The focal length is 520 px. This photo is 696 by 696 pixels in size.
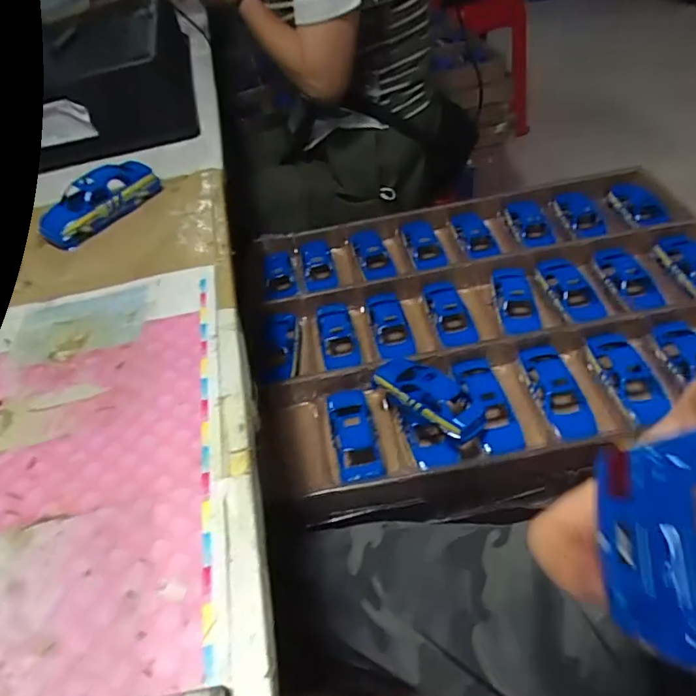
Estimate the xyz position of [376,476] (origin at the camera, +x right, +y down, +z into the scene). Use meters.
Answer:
(0.029, 0.130, 0.528)

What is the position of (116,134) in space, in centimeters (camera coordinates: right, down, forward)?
(-27.9, -25.7, 62.6)

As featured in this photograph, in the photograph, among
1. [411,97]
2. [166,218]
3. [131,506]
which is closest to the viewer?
[131,506]

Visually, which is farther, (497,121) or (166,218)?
(497,121)

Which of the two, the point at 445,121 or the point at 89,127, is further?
the point at 445,121

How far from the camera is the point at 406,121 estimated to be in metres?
0.874

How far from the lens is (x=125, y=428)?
13.96 inches

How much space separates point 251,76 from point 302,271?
765 millimetres

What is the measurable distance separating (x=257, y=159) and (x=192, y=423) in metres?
0.780

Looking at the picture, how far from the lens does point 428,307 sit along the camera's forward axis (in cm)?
71.4

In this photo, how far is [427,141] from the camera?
3.058 ft

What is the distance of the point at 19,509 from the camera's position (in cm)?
32.2

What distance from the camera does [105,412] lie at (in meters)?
0.366

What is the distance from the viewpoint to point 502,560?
437mm

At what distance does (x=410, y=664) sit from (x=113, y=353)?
1.194 feet

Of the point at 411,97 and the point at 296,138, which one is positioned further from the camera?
the point at 296,138

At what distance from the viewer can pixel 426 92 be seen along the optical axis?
2.837 feet

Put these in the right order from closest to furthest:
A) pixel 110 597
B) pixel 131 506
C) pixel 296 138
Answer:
1. pixel 110 597
2. pixel 131 506
3. pixel 296 138

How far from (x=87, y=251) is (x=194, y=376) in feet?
0.752

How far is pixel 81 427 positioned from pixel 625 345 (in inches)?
22.07

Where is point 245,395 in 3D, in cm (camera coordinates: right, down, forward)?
(-7.3, 3.4, 37.0)

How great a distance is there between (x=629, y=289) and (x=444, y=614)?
494 mm

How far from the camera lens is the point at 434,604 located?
438 millimetres
